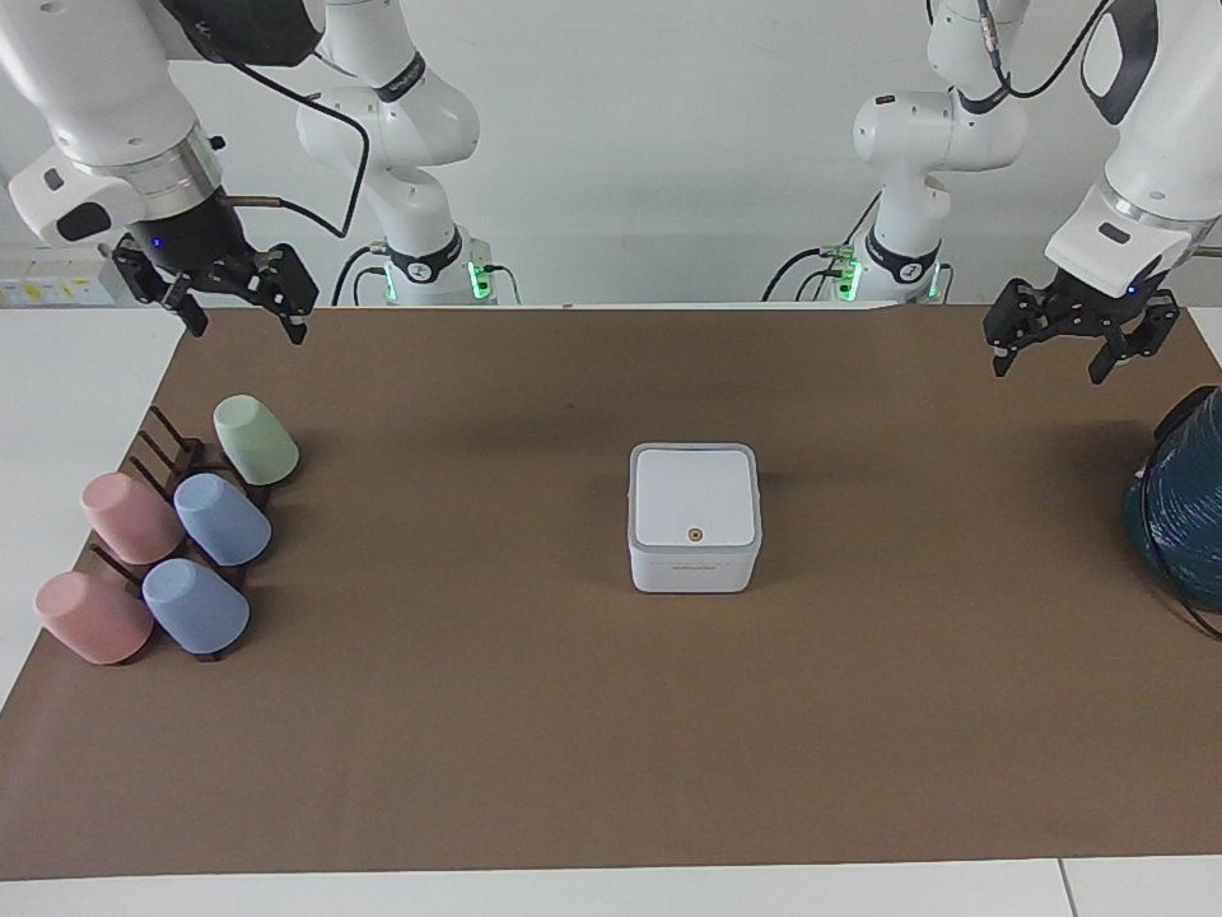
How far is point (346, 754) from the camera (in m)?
0.83
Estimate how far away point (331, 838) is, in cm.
78.6
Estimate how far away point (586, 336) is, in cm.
120.4
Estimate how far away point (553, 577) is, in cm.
96.4
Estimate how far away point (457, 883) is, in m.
0.77
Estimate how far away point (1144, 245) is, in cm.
55.3
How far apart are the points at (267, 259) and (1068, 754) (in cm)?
92.8
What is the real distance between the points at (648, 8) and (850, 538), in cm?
110.6
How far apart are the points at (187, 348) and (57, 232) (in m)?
0.71
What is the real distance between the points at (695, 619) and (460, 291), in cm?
75.3
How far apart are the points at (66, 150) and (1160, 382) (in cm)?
130.9
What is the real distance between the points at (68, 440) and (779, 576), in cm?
97.7
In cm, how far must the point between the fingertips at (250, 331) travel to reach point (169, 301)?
6.7
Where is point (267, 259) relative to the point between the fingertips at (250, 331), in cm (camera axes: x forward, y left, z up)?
-8.3, -6.0, 4.6
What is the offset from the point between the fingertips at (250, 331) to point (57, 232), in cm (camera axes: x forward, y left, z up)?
-19.6, 2.3, 3.5
